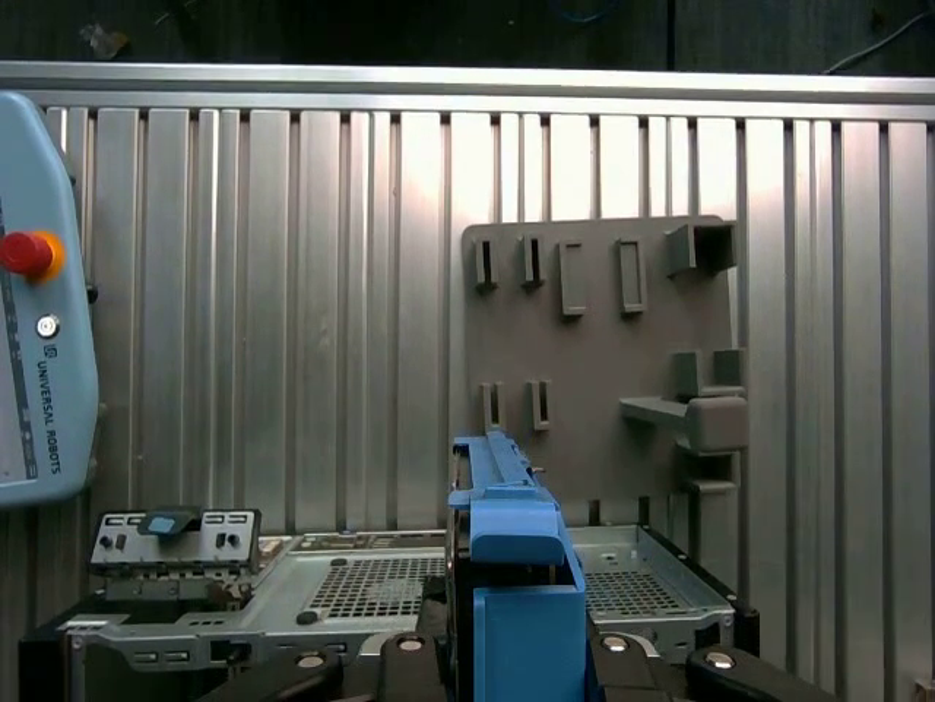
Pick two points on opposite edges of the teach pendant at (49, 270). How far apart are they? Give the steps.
Physical size ≈ 26.0 cm
Edges: (49, 136), (49, 502)
Size in the image = 502 - 136 = 366 px
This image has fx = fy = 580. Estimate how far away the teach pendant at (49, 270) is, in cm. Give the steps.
Depth = focal length · physical size / size in the image = 580 · 26.0 / 366 = 41.2 cm
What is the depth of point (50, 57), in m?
1.28
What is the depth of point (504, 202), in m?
0.46
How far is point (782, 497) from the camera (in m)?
0.46
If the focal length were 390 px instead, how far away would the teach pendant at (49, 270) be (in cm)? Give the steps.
Depth = focal length · physical size / size in the image = 390 · 26.0 / 366 = 27.7 cm
